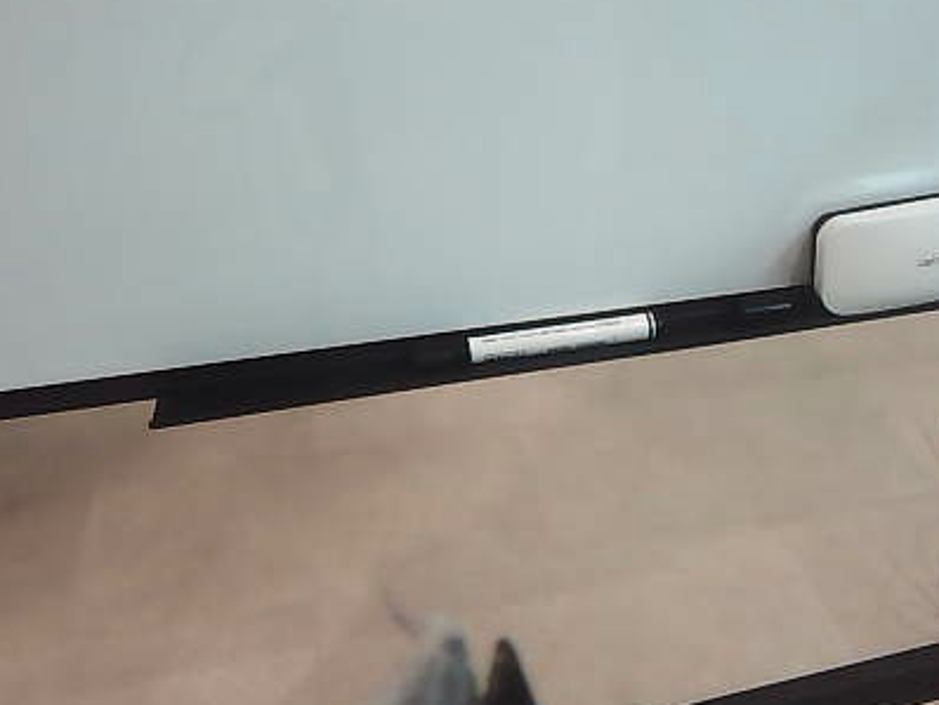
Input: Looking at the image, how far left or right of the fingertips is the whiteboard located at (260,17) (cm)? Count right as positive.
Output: -14.1
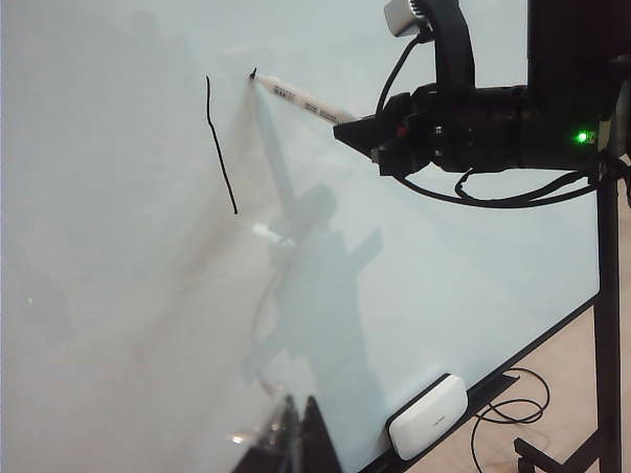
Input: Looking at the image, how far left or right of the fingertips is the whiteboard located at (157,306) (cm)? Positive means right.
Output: -16.5
